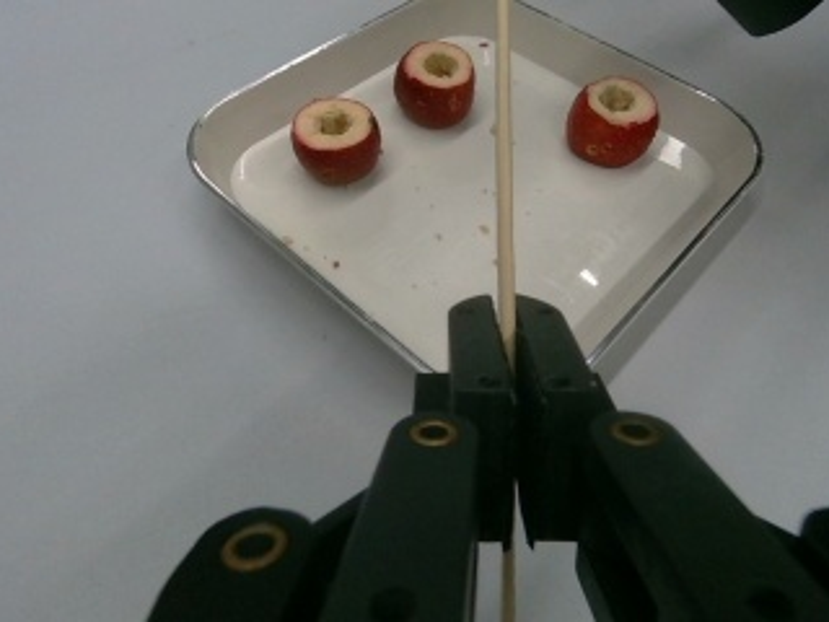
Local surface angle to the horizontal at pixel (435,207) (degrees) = 0 deg
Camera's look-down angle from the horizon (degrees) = 57 deg
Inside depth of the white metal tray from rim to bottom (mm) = 16 millimeters
